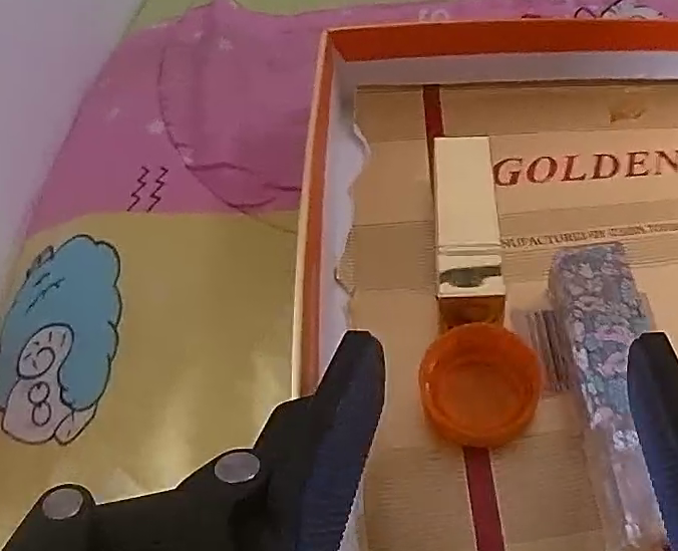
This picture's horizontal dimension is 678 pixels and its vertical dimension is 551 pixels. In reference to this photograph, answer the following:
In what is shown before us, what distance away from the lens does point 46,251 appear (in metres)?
0.210

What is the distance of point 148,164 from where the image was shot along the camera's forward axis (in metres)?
0.227

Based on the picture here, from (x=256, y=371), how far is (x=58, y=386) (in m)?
0.065

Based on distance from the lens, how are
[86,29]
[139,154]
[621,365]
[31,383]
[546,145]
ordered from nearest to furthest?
1. [621,365]
2. [31,383]
3. [546,145]
4. [139,154]
5. [86,29]

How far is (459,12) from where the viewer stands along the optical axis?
26.1 cm

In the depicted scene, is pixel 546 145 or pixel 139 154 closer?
pixel 546 145

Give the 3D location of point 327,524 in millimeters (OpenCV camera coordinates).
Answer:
(-3, 37, 87)

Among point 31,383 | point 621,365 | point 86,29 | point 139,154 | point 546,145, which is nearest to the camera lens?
point 621,365

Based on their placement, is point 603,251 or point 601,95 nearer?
point 603,251

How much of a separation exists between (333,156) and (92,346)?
99 millimetres

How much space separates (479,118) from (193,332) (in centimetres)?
12.3

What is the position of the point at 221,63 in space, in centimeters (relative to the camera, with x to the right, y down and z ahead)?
(-5.4, -8.8, 25.6)

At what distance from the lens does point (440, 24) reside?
20.2 cm

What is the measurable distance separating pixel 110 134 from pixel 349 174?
10.8cm

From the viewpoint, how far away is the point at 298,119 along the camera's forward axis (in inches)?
9.01

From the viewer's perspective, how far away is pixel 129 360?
0.586 ft

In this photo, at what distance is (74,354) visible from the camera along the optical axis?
182mm

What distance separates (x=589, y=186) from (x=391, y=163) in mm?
67

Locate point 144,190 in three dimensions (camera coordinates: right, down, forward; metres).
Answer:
(-0.072, -0.028, 0.219)

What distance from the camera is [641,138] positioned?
7.83 inches

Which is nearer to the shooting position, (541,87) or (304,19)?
(541,87)

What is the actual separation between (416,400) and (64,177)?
0.546ft

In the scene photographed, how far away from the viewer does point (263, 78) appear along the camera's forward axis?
24.6 centimetres
